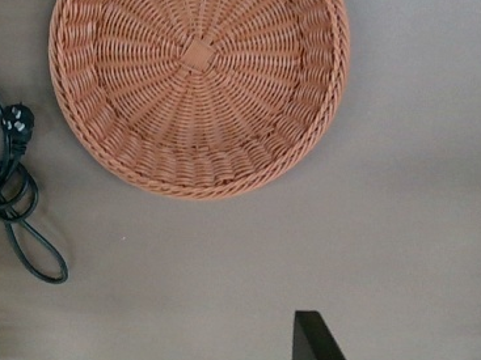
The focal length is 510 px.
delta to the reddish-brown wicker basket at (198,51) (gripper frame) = right 28 millimeters / up 98 millimeters / forward 389 millimeters
